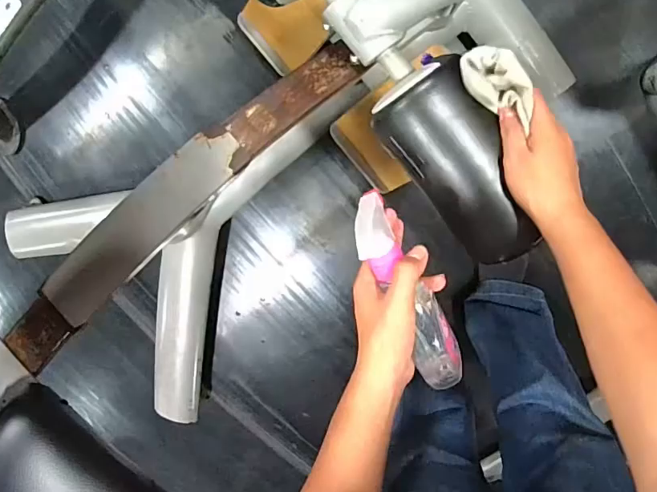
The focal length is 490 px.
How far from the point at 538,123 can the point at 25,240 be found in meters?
1.12

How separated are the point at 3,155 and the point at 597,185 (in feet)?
4.52

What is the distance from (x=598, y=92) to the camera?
83.4 cm

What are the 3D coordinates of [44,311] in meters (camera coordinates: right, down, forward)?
(-0.285, 0.056, 0.428)

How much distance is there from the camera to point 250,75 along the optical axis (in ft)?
3.12

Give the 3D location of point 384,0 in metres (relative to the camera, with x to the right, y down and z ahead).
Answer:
(0.045, -0.236, 0.429)

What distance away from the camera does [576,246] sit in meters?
0.36

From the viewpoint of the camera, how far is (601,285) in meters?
0.33

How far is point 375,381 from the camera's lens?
391 mm

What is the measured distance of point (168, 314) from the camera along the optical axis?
41.60 inches

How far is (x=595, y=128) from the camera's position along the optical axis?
2.837 feet

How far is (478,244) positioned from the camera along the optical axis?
1.565 ft

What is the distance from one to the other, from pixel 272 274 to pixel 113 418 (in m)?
0.71

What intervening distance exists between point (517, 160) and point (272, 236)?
705mm

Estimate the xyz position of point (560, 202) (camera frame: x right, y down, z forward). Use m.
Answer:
(0.195, -0.040, 0.385)

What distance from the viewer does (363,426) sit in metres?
0.38
